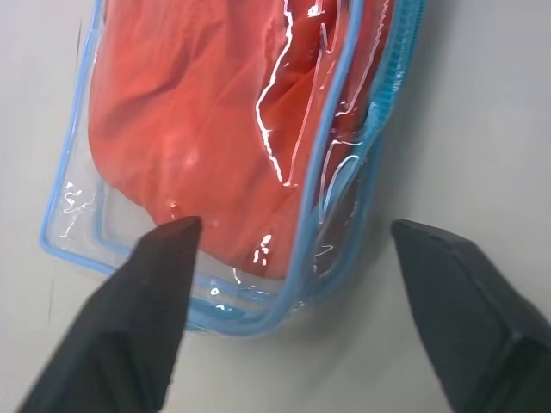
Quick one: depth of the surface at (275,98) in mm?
About 106 millimeters.
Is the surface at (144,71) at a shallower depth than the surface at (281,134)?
No.
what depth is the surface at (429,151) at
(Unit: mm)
About 108 millimeters.
